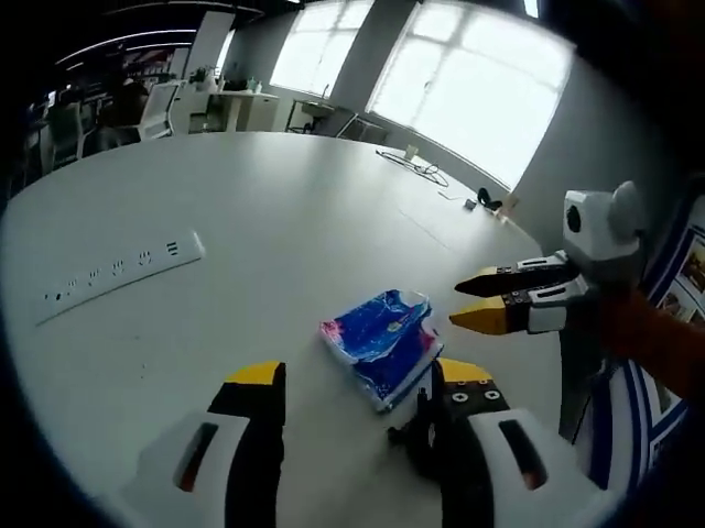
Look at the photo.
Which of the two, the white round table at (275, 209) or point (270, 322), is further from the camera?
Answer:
the white round table at (275, 209)
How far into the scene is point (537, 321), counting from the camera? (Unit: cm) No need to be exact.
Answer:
13 cm
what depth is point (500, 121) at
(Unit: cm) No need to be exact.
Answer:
148 cm
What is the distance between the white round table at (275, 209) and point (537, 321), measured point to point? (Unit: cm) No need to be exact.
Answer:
39 cm
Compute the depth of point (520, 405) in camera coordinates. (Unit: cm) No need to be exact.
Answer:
23 cm
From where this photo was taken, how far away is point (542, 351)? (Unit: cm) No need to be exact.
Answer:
35 cm
